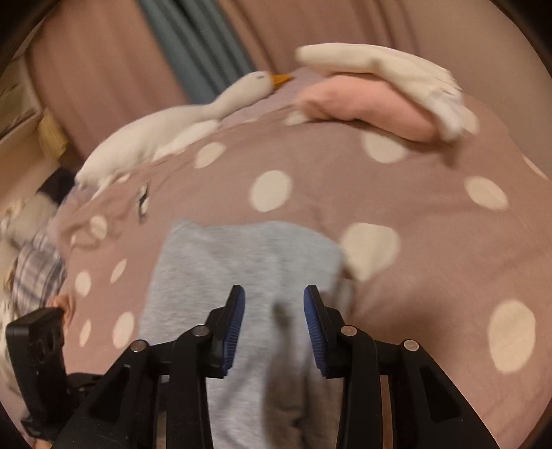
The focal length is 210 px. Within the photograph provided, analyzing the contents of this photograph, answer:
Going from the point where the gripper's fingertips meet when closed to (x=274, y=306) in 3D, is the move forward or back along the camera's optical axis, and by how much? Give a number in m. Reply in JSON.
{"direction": "forward", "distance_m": 0.028}

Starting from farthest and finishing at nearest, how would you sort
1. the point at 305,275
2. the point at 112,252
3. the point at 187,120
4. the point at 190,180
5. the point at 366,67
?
the point at 187,120
the point at 112,252
the point at 190,180
the point at 366,67
the point at 305,275

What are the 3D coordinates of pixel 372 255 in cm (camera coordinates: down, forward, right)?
(1.9, 19.8, 9.7)

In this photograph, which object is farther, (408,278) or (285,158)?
(285,158)

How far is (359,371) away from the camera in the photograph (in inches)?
2.13

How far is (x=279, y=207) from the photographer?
30.7 centimetres

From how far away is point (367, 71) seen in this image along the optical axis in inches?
8.44

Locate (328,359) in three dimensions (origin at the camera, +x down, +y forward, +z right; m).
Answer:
(0.044, 0.066, 0.019)

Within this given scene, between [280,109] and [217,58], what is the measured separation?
28.70 inches

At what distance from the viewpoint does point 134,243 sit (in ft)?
1.410

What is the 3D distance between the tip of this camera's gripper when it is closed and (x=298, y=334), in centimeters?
3.9

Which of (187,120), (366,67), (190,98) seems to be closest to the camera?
(366,67)

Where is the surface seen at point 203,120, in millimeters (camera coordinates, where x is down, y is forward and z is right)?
(-399, 621, -247)

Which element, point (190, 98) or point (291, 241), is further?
point (190, 98)

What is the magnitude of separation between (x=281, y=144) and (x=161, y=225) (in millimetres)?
290

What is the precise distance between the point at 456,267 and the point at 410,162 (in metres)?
0.177

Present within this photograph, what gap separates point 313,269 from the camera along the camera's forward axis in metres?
0.165

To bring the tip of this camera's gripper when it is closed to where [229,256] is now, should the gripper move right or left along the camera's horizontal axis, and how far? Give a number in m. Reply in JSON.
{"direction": "left", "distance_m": 0.044}

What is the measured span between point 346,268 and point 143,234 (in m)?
0.441

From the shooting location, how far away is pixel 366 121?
0.276 meters

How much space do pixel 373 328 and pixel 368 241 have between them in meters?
0.093

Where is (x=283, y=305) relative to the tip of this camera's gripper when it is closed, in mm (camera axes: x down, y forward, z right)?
(16, 27, 5)

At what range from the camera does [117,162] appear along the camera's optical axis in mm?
503

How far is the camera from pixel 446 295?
0.139m

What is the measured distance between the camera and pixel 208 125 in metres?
0.545

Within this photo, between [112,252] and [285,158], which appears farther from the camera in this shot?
[112,252]

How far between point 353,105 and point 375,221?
0.596ft
